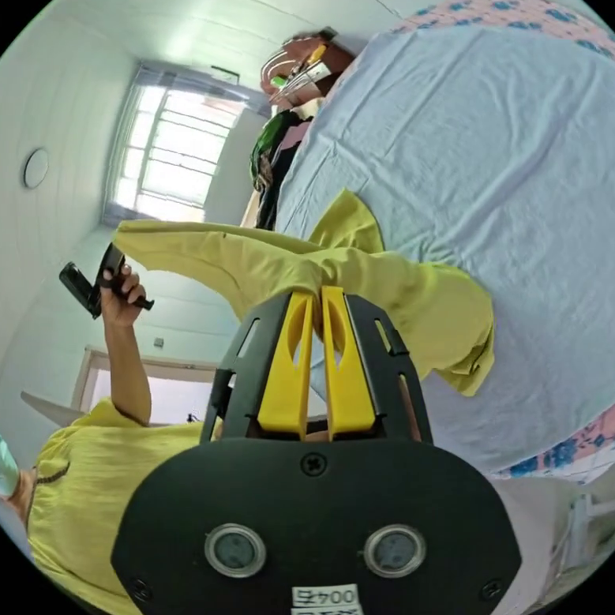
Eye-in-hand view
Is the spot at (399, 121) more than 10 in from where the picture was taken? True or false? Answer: true
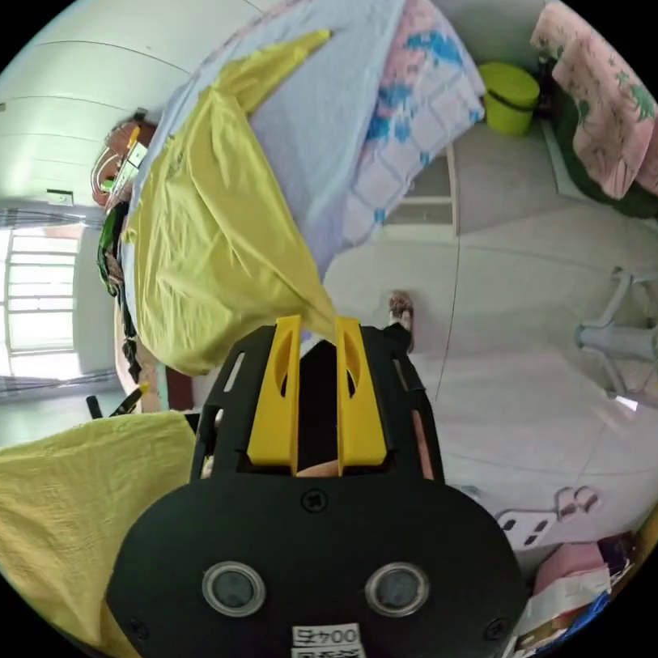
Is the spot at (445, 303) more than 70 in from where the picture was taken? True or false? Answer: false
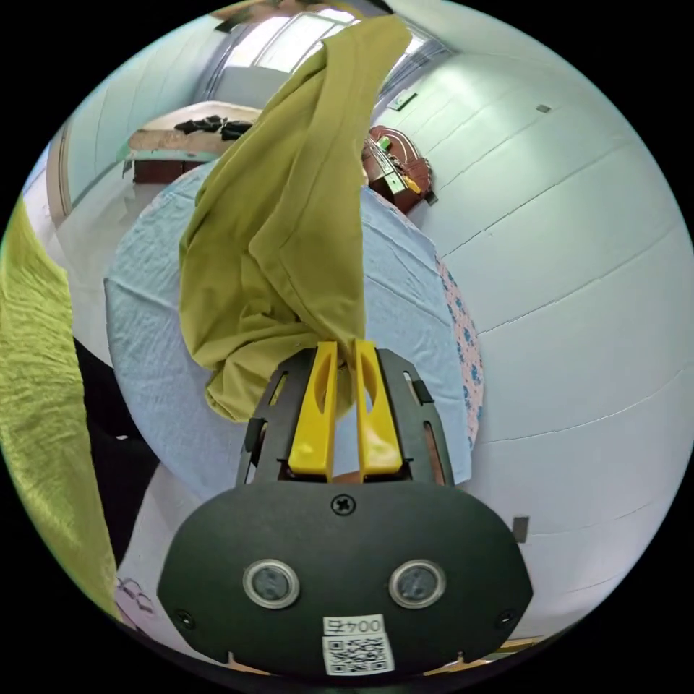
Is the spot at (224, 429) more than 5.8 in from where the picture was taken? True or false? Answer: true
